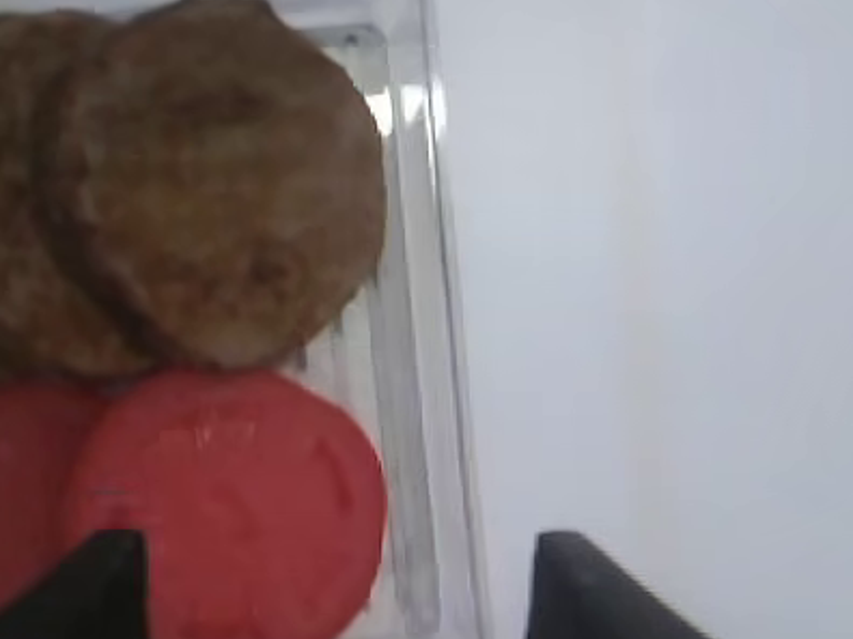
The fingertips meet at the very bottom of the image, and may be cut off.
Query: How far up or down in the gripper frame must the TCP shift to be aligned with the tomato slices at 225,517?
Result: Down by 56 mm
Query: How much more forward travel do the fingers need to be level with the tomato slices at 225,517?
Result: 126 mm
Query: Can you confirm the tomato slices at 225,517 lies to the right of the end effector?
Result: No
